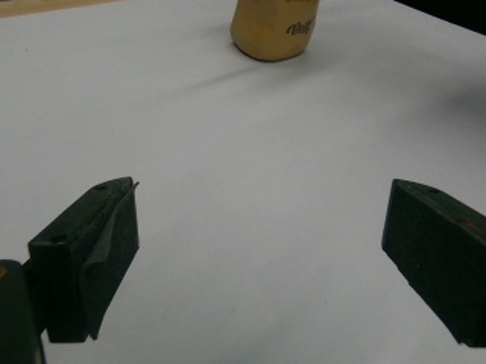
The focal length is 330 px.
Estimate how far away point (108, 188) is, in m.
0.088
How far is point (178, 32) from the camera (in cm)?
35.4
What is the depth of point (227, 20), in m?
0.392
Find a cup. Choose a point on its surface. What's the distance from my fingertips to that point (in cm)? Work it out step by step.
Where the fingertips would meet: at (256, 204), depth: about 11.4 cm
Cup: at (275, 29), depth: about 30.4 cm
Ahead = object depth - fingertip depth = 30.4 - 11.4 = 19.0 cm
Right of the fingertips: about 3.4 cm
Down from the fingertips: about -14.9 cm
Total distance = sqrt(ahead^2 + right^2 + down^2) = sqrt(19.0^2 + 3.4^2 + (-14.9)^2) = 24.4 cm
